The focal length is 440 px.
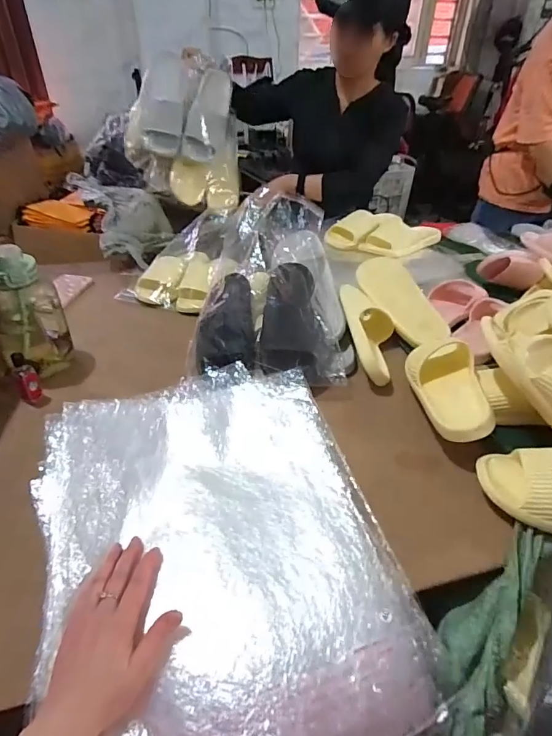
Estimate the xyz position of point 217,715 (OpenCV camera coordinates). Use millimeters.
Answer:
(-52, 308, 388)

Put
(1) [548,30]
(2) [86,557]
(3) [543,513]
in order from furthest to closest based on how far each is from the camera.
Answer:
(1) [548,30] > (3) [543,513] > (2) [86,557]

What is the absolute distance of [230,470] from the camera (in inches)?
23.05

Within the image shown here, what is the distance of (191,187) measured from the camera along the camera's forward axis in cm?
131.3

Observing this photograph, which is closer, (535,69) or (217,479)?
(217,479)

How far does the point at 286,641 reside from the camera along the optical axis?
1.394ft

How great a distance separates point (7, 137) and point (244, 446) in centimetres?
228.2

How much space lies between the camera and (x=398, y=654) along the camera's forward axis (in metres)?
0.419

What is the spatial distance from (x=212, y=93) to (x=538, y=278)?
98.9 cm

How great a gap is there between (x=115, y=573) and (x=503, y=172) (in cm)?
172.2

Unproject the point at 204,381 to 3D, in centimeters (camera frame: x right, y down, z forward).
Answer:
(-11.6, 2.1, 70.8)

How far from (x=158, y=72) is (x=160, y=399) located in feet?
3.462

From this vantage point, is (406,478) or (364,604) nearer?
(364,604)

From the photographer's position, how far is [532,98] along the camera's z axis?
1325 millimetres

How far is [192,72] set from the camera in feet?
4.194

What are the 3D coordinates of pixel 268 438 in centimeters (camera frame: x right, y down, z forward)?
(-1.1, 10.0, 61.6)

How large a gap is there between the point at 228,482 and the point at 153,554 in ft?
0.408

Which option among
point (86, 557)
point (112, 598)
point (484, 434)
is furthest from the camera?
point (484, 434)

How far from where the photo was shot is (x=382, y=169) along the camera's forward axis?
58.28 inches

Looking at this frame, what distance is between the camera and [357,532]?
51.3 centimetres

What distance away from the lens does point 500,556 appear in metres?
0.522

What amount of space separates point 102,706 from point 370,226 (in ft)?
3.701
